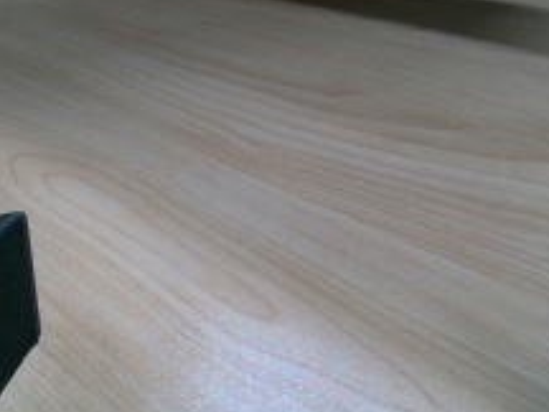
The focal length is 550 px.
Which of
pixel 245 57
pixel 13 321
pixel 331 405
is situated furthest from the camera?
pixel 245 57

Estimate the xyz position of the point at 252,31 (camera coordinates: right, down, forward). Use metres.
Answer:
(-0.019, -0.152, 0.477)

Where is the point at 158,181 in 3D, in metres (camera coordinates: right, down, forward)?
(-0.061, -0.013, 0.290)

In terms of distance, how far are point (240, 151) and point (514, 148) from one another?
0.515 ft

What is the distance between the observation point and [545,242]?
0.252m

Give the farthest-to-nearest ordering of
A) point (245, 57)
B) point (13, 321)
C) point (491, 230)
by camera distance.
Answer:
point (245, 57) → point (491, 230) → point (13, 321)

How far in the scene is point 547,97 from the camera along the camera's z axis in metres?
0.374

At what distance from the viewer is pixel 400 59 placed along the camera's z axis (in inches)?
16.83

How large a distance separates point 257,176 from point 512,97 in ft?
0.638

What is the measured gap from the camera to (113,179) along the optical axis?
29.1 centimetres

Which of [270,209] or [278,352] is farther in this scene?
[270,209]

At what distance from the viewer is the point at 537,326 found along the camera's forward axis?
0.212 meters

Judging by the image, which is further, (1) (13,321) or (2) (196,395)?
(2) (196,395)

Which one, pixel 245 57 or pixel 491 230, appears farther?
pixel 245 57

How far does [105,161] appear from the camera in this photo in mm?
305

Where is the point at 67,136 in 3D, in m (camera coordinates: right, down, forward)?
(-0.125, -0.042, 0.328)

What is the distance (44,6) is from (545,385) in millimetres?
543

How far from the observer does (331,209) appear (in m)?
0.270

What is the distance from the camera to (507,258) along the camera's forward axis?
0.243m

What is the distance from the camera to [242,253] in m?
0.244

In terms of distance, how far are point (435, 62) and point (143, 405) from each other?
0.343 m

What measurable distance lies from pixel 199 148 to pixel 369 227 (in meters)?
0.113

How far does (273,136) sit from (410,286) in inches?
5.38
